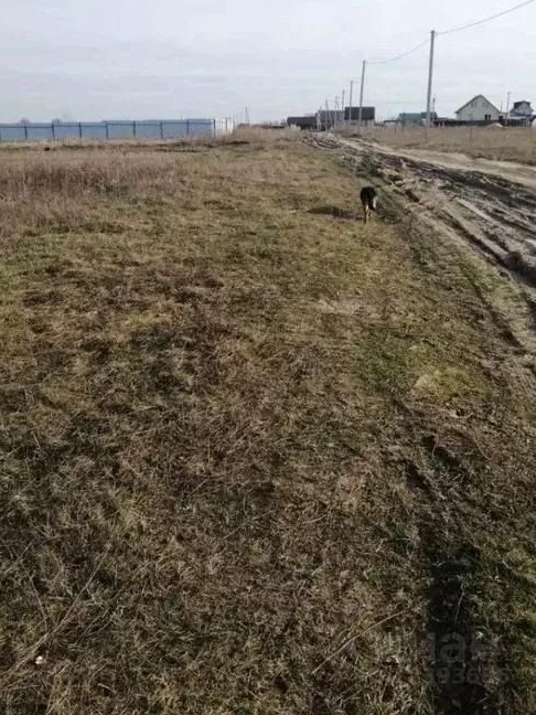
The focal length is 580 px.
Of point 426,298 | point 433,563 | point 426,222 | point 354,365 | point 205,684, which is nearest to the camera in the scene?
point 205,684

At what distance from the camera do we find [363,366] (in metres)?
4.36

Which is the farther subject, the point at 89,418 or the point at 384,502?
the point at 89,418

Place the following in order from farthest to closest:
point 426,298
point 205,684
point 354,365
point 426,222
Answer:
point 426,222 → point 426,298 → point 354,365 → point 205,684

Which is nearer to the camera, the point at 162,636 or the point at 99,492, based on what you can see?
the point at 162,636

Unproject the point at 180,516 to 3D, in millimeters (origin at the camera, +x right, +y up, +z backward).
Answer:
(-432, -784, -2887)

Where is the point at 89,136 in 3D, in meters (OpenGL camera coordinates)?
(-17.50, 21.73, -56.42)

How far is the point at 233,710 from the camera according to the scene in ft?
6.64

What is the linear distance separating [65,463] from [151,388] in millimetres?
903

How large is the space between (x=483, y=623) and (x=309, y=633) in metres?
0.68

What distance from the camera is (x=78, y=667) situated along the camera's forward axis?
7.04ft

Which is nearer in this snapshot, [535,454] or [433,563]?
[433,563]

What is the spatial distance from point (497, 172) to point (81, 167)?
11.1 m

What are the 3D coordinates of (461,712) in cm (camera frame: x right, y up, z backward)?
(66, -121, -203)

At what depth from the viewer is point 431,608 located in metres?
2.41

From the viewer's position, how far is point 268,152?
27312 mm

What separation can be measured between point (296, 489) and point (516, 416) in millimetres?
1624

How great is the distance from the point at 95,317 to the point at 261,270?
2.18 meters

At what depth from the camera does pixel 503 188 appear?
12.8 metres

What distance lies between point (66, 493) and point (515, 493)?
2309mm

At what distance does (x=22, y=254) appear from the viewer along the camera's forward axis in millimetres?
7009

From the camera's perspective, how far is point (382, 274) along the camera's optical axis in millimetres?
6785

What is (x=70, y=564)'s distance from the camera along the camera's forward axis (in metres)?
2.59
